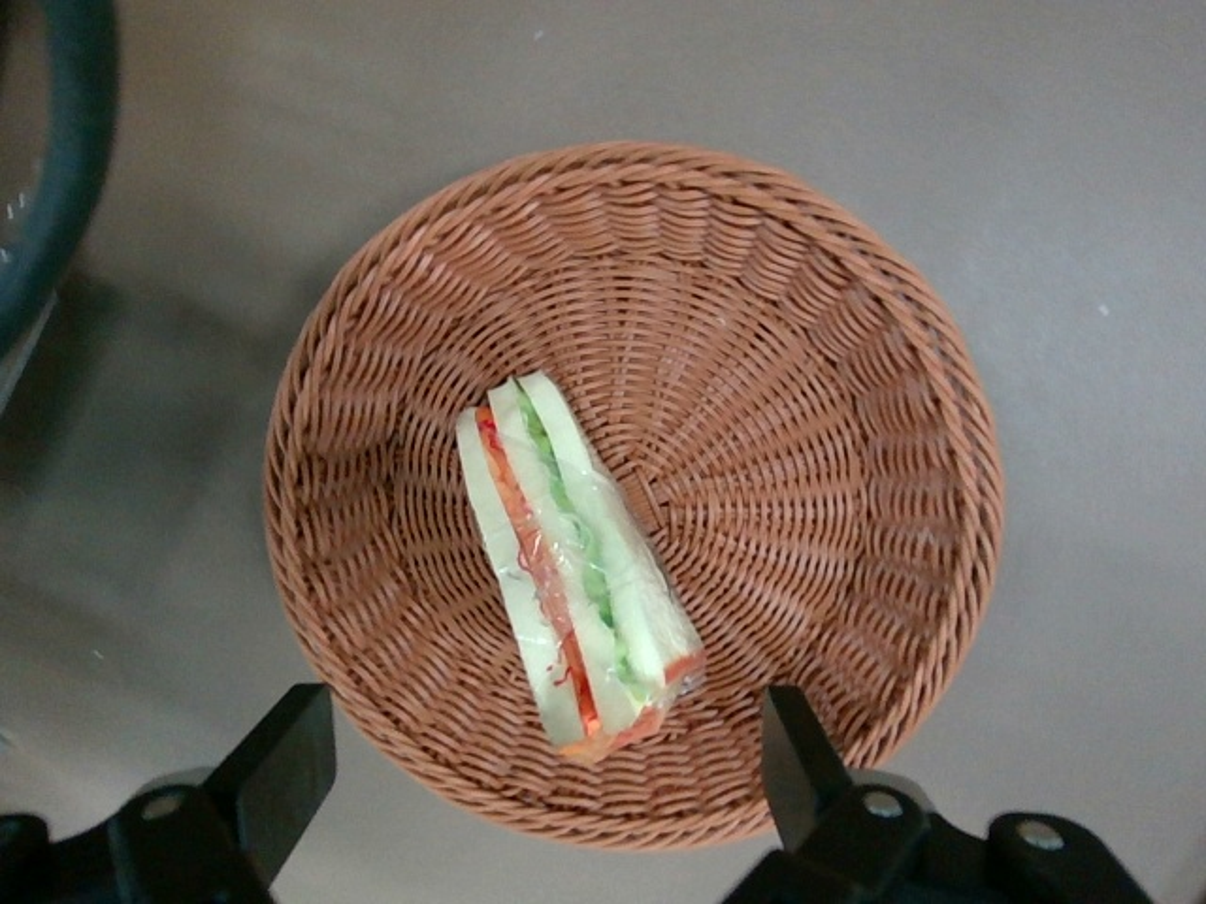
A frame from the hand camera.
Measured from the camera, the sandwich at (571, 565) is 252 mm away.
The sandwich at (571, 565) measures 55 mm across.
